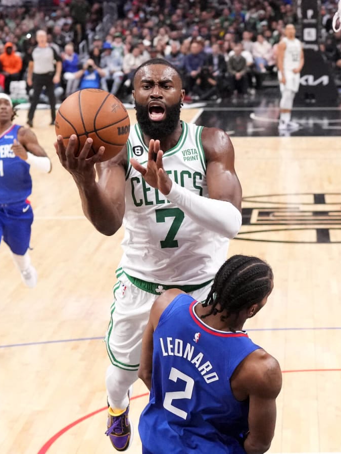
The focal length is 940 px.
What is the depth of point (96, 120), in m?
3.572
